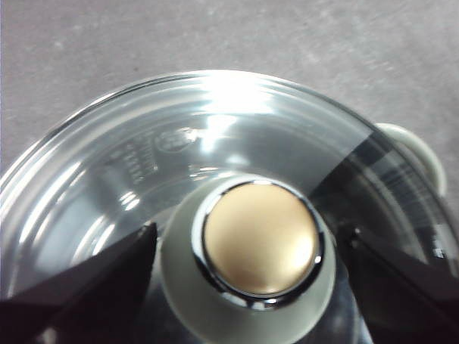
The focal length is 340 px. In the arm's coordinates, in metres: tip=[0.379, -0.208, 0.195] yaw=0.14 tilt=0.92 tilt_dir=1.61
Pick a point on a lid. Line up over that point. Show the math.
Lid: pixel (118, 166)
Going straight down, the gripper lands at: (248, 232)
Offset right in the image ~ -0.073 m
Offset up in the image ~ 0.065 m
Image right, in the arm's axes = (cos(yaw), sin(yaw)) = (cos(0.14), sin(0.14)) = (0.990, 0.140)
Image up, in the arm's axes = (-sin(yaw), cos(yaw)) = (-0.140, 0.990)
Move = offset right * image right + offset up * image up = -0.073 * (0.990, 0.140) + 0.065 * (-0.140, 0.990) = (-0.081, 0.054) m
Goal = tip + move = (0.379, -0.208) + (-0.081, 0.054) = (0.298, -0.154) m
Distance to move = sqrt((-0.081)**2 + 0.054**2) = 0.097 m
Lined up before moving (within 0.02 m)? 0.097 >= 0.02, so no
